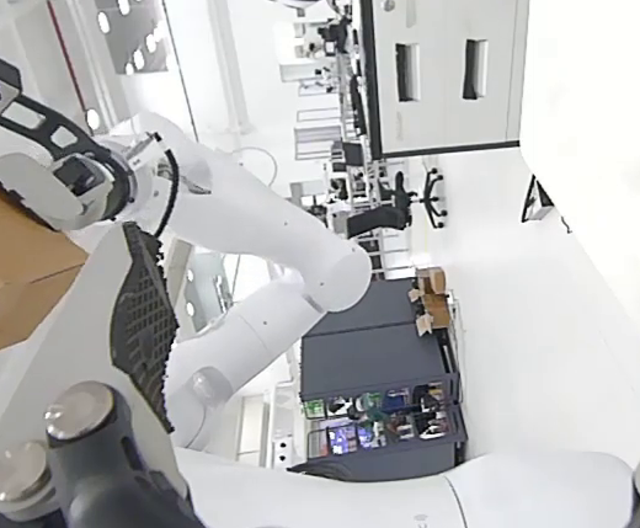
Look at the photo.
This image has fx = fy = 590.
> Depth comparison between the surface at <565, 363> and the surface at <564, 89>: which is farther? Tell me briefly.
I'd go with the surface at <565, 363>.
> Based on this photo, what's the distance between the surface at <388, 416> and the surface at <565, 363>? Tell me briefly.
roughly 3.04 m
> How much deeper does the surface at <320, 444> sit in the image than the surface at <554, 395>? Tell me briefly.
It's 2.69 m deeper.
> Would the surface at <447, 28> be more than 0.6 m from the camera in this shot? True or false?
true
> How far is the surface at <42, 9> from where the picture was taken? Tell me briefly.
Looks like 6.57 m.
